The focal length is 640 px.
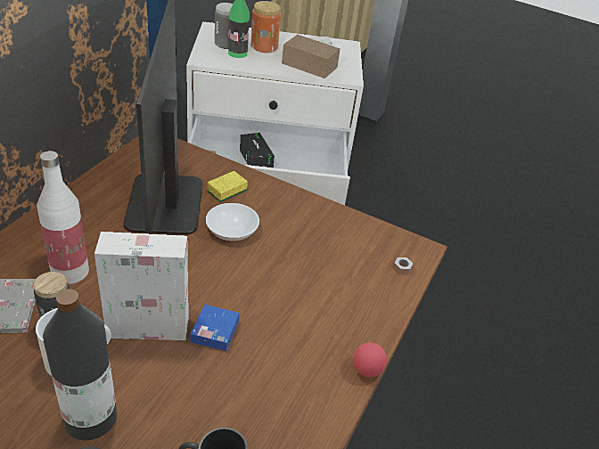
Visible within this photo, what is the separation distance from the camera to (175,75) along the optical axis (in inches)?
63.75

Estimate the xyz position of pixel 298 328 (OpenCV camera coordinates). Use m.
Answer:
(-0.002, 0.217, 1.334)

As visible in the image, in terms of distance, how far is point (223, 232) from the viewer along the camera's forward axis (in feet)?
5.012

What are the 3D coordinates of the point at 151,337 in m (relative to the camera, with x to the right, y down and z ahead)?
(-0.291, 0.222, 1.270)

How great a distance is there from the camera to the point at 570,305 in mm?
2415

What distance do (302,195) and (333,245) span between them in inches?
7.87

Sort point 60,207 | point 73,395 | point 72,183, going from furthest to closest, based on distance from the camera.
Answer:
1. point 72,183
2. point 60,207
3. point 73,395

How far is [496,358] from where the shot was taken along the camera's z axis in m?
2.180

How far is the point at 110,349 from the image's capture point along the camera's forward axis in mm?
1248

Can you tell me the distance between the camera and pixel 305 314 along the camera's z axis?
1365mm

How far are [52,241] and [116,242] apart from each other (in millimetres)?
219

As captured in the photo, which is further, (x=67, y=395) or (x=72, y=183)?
(x=72, y=183)

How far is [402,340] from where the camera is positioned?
7.215 feet

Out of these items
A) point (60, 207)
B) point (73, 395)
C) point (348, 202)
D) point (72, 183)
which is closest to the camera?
point (73, 395)

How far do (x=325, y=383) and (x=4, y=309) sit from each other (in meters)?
0.645

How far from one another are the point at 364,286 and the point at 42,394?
688 millimetres

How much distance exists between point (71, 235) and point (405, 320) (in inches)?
28.04

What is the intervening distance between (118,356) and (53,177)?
359 mm

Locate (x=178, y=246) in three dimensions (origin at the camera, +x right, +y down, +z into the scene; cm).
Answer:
(-21.6, 3.9, 115.3)

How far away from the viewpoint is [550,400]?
2068 millimetres

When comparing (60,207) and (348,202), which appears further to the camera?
(348,202)

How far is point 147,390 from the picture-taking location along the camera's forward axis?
1.187 meters
